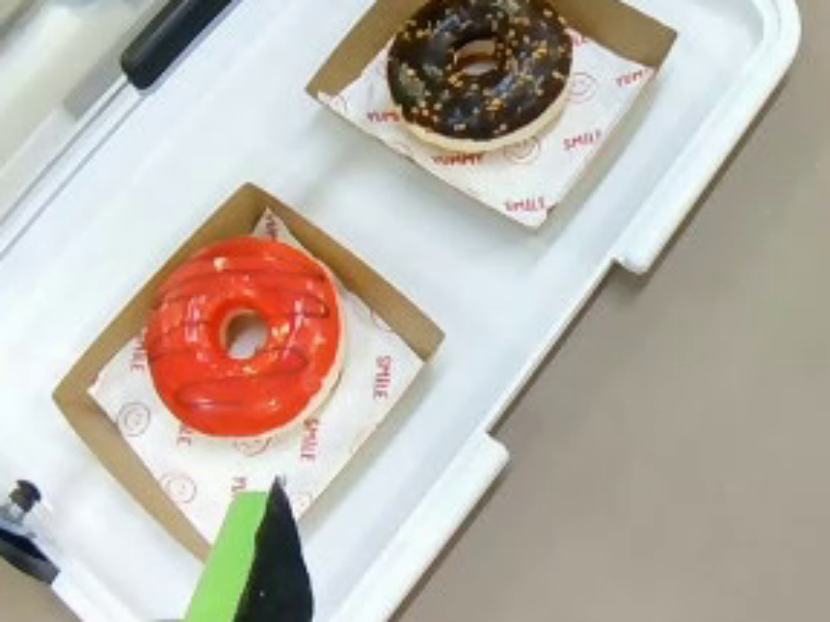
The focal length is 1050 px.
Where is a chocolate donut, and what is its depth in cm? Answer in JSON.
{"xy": [467, 105], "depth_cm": 50.5}
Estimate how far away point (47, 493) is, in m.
0.45
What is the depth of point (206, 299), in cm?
45.0
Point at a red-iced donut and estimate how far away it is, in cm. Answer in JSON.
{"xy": [224, 394], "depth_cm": 43.8}
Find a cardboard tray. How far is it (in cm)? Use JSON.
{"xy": [250, 201], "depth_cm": 48.7}
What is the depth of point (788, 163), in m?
0.52
